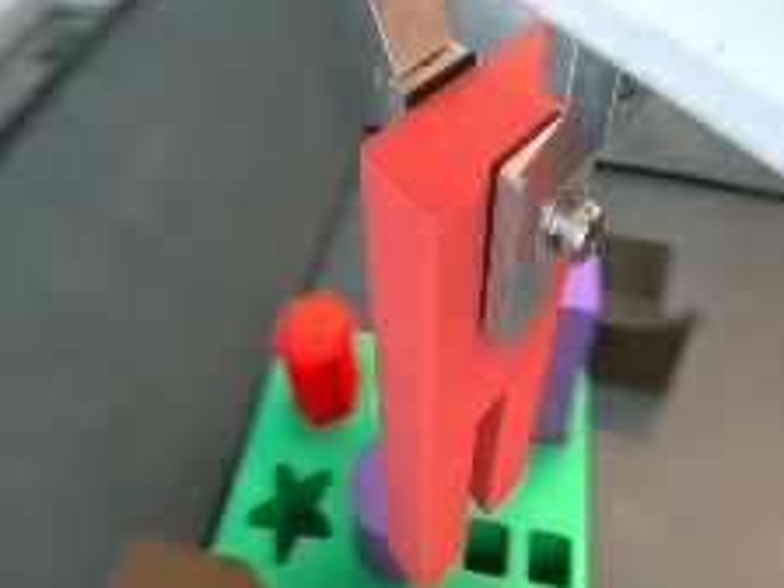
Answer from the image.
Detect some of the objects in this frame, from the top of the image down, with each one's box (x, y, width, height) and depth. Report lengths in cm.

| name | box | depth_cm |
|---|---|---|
| purple block | [532, 259, 70, 185] | 30.2 |
| purple block | [350, 438, 56, 146] | 30.7 |

